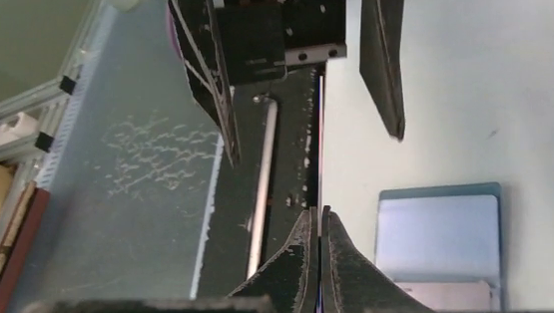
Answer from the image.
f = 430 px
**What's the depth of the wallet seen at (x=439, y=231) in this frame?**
13.0 inches

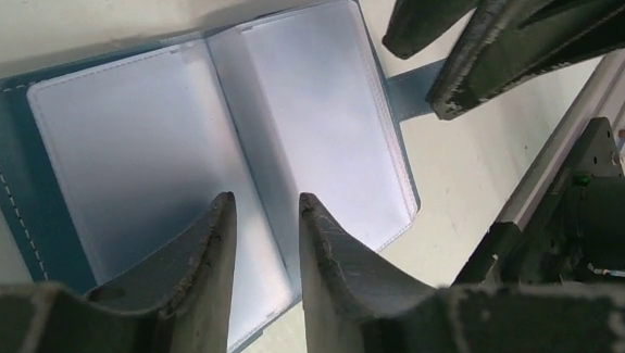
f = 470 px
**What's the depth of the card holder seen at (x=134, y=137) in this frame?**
5.3 inches

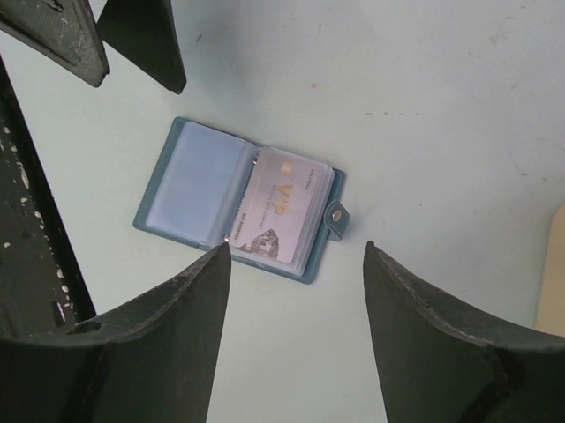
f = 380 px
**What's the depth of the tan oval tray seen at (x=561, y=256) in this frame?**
11.9 inches

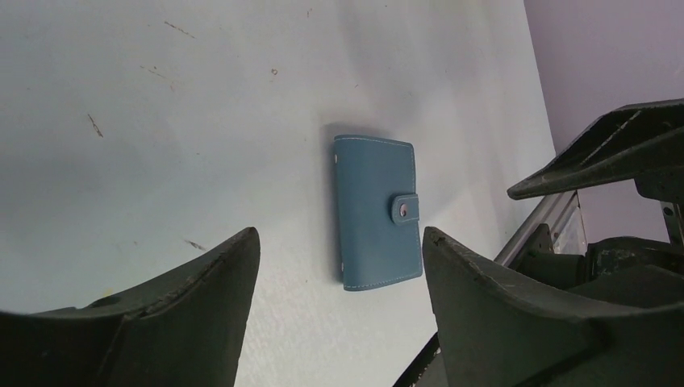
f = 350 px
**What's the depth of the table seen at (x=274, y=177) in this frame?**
8.4 inches

